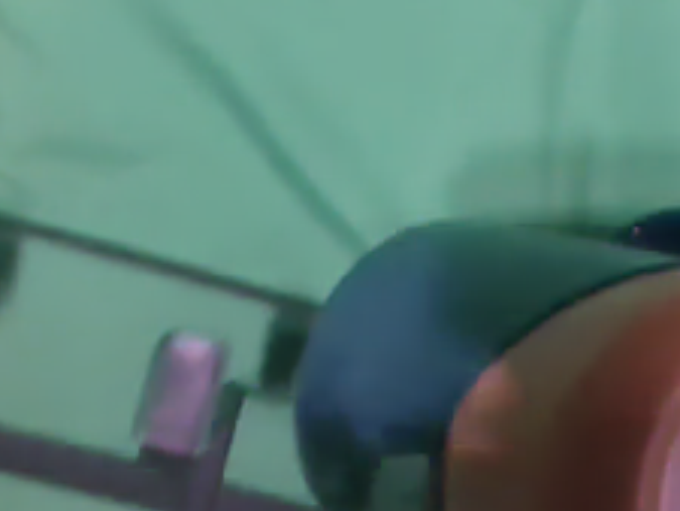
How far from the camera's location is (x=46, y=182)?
15.02 inches

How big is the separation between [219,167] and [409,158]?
5.2cm

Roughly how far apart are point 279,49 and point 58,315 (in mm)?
95

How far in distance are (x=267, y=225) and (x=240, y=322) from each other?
2.8cm

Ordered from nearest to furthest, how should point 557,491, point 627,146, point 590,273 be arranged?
point 557,491, point 590,273, point 627,146

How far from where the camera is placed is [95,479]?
15.44 inches

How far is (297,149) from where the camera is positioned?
37.6cm

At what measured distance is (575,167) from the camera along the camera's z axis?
0.372 meters

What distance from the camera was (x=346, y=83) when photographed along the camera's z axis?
372mm

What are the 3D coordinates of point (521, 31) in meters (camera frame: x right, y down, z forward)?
(0.049, -0.061, 0.367)

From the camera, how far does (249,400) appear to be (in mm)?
388

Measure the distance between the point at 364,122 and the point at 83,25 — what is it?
0.080 m

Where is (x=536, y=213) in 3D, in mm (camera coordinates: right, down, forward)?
(54, -12, 375)

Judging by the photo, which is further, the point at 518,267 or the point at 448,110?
the point at 448,110

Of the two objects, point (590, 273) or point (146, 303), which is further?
point (146, 303)

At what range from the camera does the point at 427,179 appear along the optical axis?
0.376 meters

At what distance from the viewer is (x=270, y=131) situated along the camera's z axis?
37.6cm

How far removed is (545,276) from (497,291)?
0.034 feet

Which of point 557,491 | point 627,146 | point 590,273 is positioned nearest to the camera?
point 557,491

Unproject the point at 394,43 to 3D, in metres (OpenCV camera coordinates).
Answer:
(0.015, -0.058, 0.370)

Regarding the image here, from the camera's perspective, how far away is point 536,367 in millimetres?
256

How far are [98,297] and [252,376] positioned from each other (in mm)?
47
